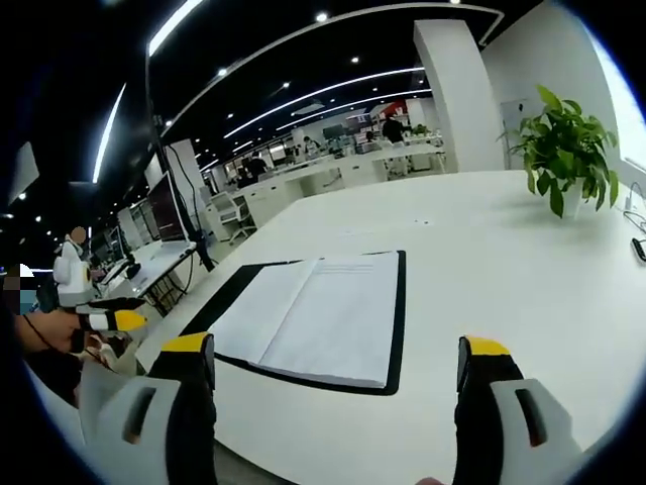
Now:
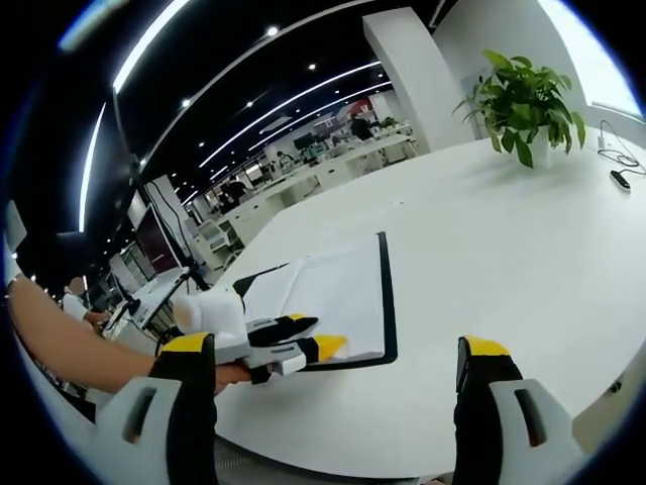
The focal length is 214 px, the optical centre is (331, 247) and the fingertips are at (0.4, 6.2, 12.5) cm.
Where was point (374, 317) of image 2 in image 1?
[382, 344]
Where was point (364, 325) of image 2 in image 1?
[370, 350]
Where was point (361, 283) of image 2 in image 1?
[374, 303]
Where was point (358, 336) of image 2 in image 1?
[363, 360]
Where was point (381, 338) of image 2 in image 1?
[385, 368]
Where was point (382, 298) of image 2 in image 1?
[392, 324]
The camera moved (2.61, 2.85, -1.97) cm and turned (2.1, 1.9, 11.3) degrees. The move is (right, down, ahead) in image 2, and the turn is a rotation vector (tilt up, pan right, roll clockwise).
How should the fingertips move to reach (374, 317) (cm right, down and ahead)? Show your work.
Same point in image 1: (382, 344)
Lens distortion: too large to triangulate
Estimated depth: about 27.3 cm
Right of the camera: about 5.9 cm
Down from the camera: about 9.5 cm
From the fingertips = (right, down, depth) - fingertips = (5.9, 9.5, 27.3) - (0.4, 6.2, 12.5) = (5.5, 3.3, 14.8) cm
Between the fingers? no
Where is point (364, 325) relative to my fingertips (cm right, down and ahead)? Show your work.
Same point in image 1: (370, 350)
Lens distortion: too large to triangulate
Estimated depth: about 26.9 cm
Right of the camera: about 4.4 cm
Down from the camera: about 10.5 cm
From the fingertips = (right, down, depth) - fingertips = (4.4, 10.5, 26.9) - (0.4, 6.2, 12.5) = (4.0, 4.3, 14.4) cm
Between the fingers? no
